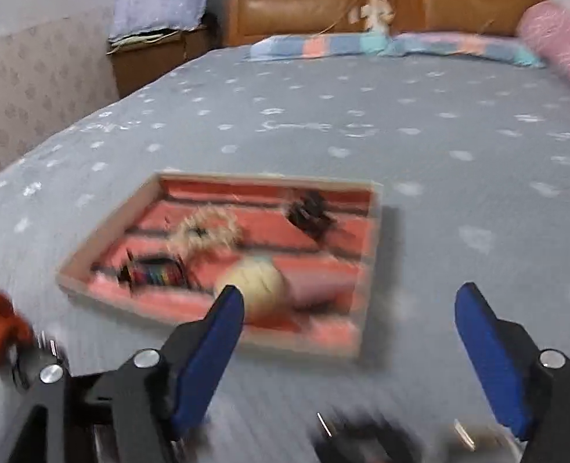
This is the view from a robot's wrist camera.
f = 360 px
In the depth comparison of the spot at (430, 262) and the spot at (230, 316), the closer one is the spot at (230, 316).
The additional distance from the camera to the spot at (494, 55), beyond the spot at (267, 303), is 83.4 centimeters.
The spot at (409, 147) and the spot at (483, 256) differ in depth, and the closer of them is the spot at (483, 256).
The distance from the camera to the spot at (147, 310) is 29.6 centimeters.
